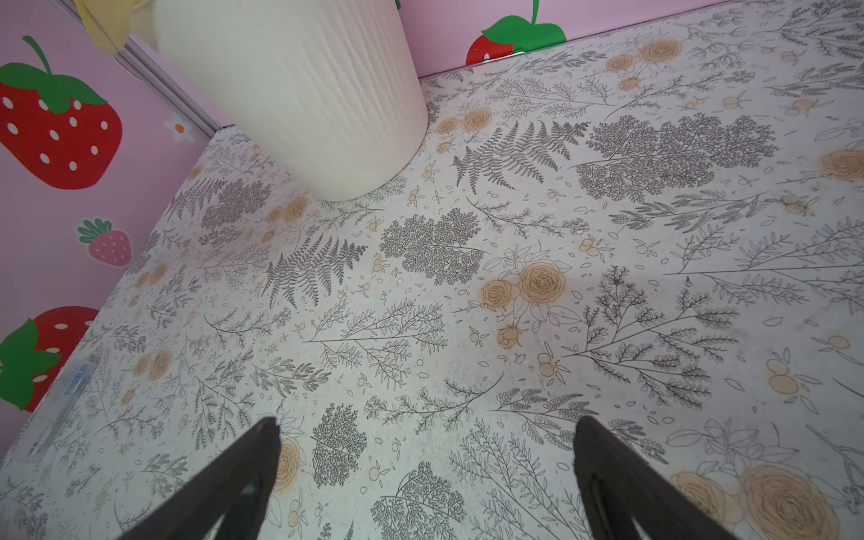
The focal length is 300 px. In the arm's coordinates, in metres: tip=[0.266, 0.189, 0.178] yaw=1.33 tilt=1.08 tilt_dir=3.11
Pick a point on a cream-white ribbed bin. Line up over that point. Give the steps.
Cream-white ribbed bin: pixel (304, 68)
Going straight down, the gripper lands at: (503, 457)
Gap right in the image ≈ -0.115 m
Gap up in the image ≈ 0.282 m
Image right, in the arm's axes = (cos(yaw), sin(yaw)) = (cos(1.33), sin(1.33)) = (0.238, 0.971)
Image up, in the arm's axes = (-sin(yaw), cos(yaw)) = (-0.971, 0.238)
Move = gap right * image right + gap up * image up = -0.115 * (0.238, 0.971) + 0.282 * (-0.971, 0.238) = (-0.301, -0.045) m
New position = tip + move = (0.266, 0.189) + (-0.301, -0.045) = (-0.035, 0.144) m
Distance to move = sqrt((-0.301)^2 + (-0.045)^2) = 0.304 m
Lined up to begin with (within 0.02 m)? 0.304 >= 0.02, so no
